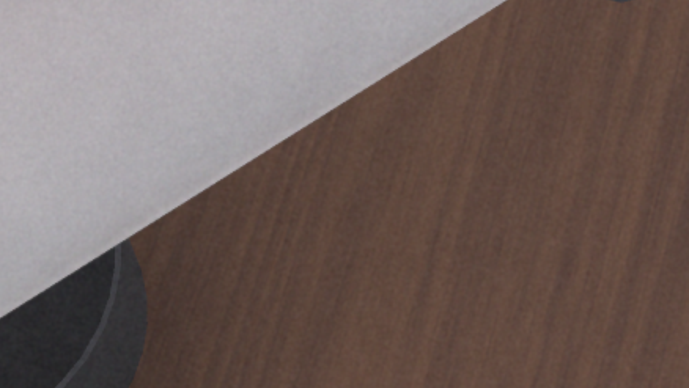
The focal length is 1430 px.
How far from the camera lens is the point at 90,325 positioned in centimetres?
84.0

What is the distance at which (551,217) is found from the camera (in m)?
0.864

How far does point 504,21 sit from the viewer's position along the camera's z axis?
2.988ft

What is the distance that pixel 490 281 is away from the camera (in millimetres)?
850

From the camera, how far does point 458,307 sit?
0.845m

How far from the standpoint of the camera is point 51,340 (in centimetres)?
83.8

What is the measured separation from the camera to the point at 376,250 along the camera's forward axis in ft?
2.816

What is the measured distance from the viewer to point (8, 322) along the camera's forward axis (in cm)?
84.2
